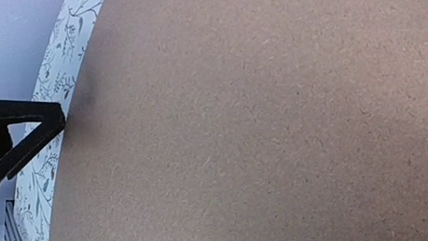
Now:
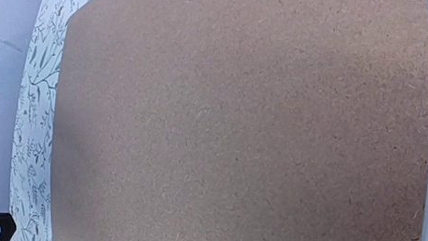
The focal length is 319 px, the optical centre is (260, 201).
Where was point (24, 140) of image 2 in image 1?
[53, 75]
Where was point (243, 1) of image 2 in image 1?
out of view
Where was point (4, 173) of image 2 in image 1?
hidden
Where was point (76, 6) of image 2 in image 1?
out of view
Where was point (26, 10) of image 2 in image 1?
out of view
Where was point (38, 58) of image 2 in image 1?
out of view
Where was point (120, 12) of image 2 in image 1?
out of view
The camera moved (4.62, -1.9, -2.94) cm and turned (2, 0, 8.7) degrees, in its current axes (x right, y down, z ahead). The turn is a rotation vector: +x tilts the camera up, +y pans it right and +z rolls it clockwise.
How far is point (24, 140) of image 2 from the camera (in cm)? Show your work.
Match in image 1: (53, 75)
Lens distortion: too large to triangulate
Depth by eye ≈ 32.8 cm
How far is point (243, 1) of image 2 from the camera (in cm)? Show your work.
Match in image 1: out of view, so can't triangulate
Depth by eye ≈ 12.3 cm
